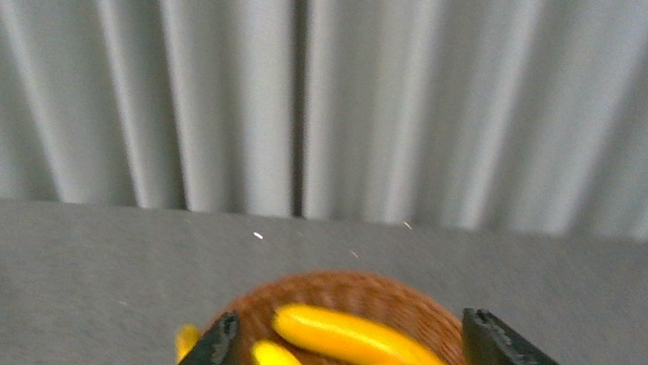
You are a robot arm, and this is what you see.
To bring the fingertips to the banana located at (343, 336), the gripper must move 3.1 cm to the right, 23.3 cm down and 23.2 cm forward.
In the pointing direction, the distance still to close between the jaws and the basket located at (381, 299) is 27.7 cm.
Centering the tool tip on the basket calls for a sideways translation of 7.3 cm to the right.
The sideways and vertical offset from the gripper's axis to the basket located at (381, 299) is 7.3 cm to the right and 22.6 cm down.
